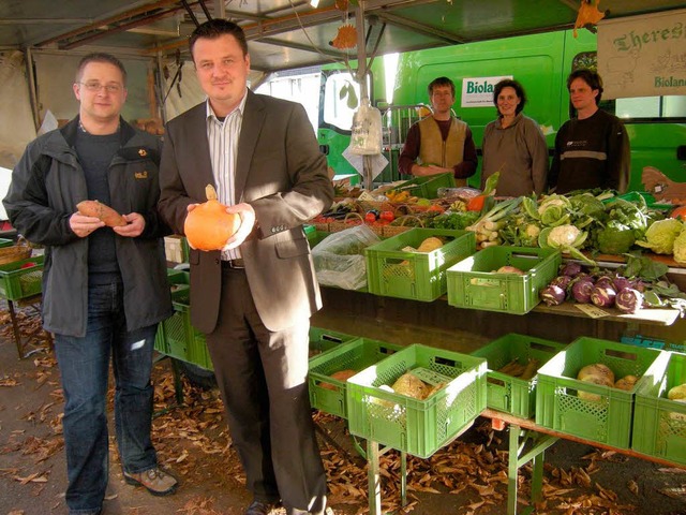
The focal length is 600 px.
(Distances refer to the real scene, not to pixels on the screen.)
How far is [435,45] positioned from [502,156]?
2.34 metres

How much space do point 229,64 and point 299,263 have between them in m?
0.89

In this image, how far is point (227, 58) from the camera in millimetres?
2443

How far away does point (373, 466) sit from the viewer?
282 cm

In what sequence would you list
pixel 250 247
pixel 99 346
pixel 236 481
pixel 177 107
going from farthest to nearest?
pixel 177 107
pixel 236 481
pixel 99 346
pixel 250 247

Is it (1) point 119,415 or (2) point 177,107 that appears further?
(2) point 177,107

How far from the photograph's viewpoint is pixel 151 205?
10.0 feet

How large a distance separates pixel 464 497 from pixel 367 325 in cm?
129

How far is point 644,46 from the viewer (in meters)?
5.43

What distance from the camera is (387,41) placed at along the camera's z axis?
7004 mm

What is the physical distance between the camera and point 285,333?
8.84 ft

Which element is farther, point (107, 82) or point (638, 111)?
point (638, 111)

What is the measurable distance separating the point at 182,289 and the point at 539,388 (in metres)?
2.61

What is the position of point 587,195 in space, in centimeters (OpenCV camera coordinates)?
(143, -36, 347)

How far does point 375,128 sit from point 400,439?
11.4 ft

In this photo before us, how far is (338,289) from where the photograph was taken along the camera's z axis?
423 cm

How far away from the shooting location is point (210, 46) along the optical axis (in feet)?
7.92

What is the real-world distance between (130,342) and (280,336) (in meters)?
0.97

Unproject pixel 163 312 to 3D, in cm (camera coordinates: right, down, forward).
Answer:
(-94, 29, 312)

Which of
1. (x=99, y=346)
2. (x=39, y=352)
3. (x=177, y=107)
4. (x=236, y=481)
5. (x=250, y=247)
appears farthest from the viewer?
(x=177, y=107)

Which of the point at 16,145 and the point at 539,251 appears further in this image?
the point at 16,145

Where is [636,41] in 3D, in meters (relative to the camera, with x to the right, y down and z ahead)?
(2.69, -1.98, 5.47)

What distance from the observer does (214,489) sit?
3.51m
